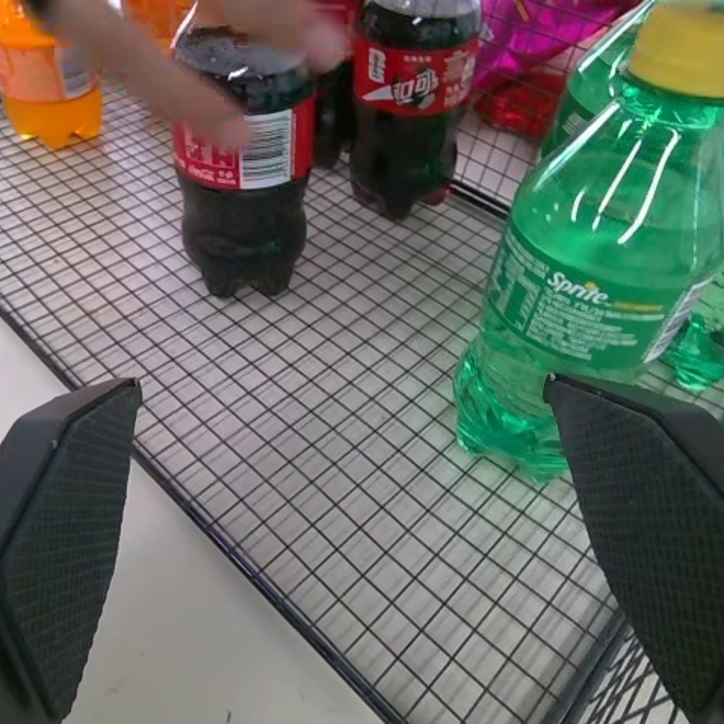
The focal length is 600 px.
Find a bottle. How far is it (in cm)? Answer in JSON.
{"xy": [614, 242], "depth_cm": 16.2}
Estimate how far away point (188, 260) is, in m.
0.32
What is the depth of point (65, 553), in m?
0.07
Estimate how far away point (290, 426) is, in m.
0.25
